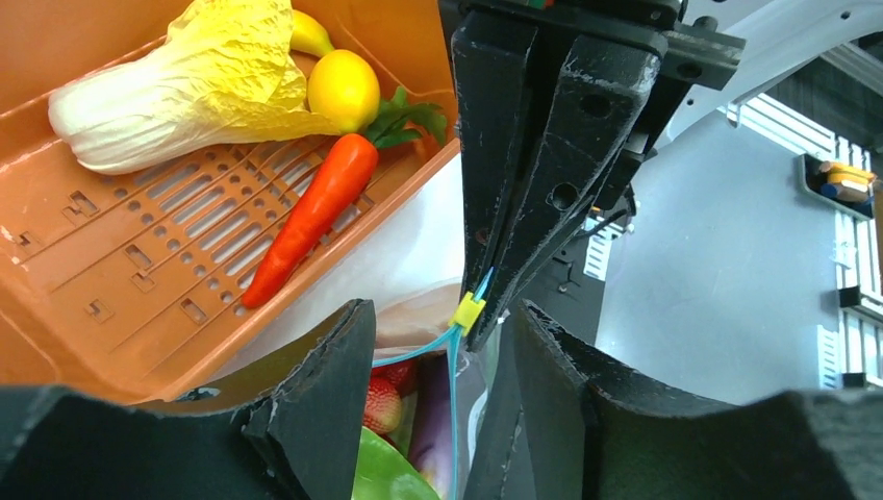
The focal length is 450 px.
From the end effector fingertips to the slider at x=469, y=309 it is 0.6 inches.
With respect to the fingers, the lemon at x=344, y=89 is located on the left.
The approach depth from the fingertips to the cabbage at x=177, y=94 is about 9.0 inches.
The fingertips would draw even with the carrot at x=311, y=213 after a forward move of 7.5 inches.
To bring the tool in line with the cabbage at x=177, y=94, nudge it left.
Along the gripper's pointing direction, the lemon at x=344, y=89 lies ahead of the fingertips by 11.6 inches.
